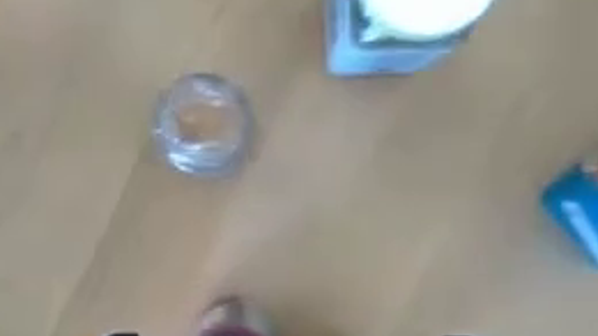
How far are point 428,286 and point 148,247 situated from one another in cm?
13.2

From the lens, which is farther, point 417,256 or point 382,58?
point 417,256

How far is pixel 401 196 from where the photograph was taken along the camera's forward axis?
353 mm

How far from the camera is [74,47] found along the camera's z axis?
34.0 cm

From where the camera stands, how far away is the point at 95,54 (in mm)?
341

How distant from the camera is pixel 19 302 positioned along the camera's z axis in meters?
0.335

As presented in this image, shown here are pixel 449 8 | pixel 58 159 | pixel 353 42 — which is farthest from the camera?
pixel 58 159

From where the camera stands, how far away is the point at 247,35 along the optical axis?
34.8 cm

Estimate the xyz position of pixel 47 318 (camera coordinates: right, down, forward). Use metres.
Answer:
(-0.118, 0.070, 0.336)

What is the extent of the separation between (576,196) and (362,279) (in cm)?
9.8

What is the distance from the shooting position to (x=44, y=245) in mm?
337

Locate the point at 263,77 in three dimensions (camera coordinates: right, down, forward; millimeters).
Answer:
(-17, -41, 348)

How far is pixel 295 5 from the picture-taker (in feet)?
1.149

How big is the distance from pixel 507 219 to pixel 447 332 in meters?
0.059

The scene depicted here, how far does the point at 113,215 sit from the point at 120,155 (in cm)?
2.8

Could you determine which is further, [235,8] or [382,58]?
[235,8]

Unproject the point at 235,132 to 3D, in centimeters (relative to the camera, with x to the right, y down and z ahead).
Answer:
(-2.5, -1.3, 29.1)

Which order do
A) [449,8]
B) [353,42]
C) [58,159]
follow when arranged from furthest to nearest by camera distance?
[58,159] → [353,42] → [449,8]

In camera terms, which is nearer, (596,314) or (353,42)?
(353,42)

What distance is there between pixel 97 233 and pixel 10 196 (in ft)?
0.144

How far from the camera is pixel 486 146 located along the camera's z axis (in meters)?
0.357

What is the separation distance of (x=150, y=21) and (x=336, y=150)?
0.103 m

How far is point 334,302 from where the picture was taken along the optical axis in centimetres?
34.9
